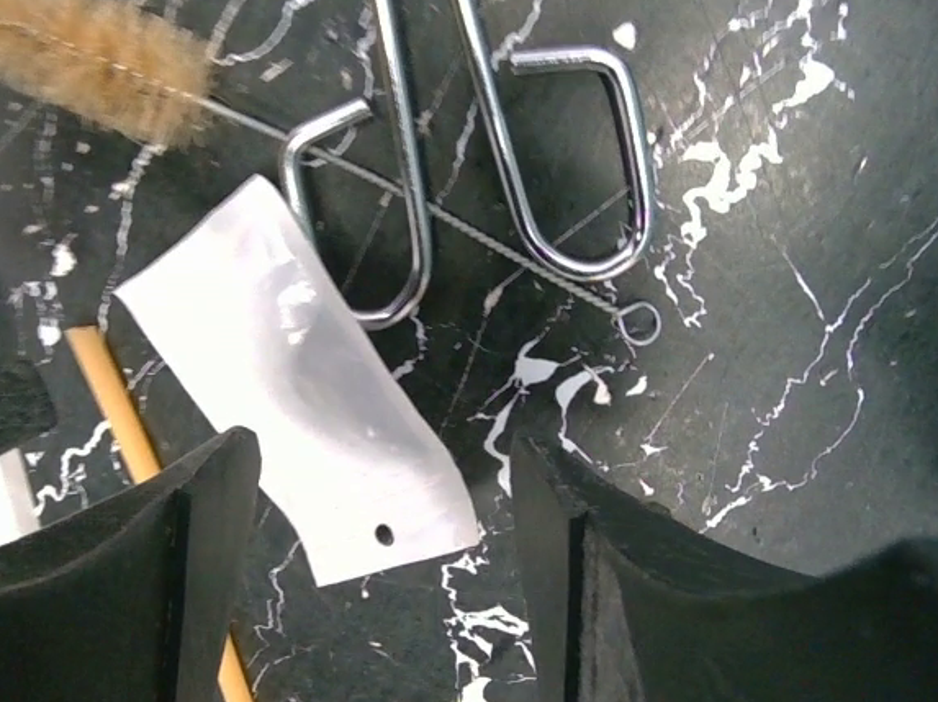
What's the fingertip-to-target distance if the target is the brush at (36, 33) in centimeters? Answer in JSON.
=> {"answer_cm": 11.0}
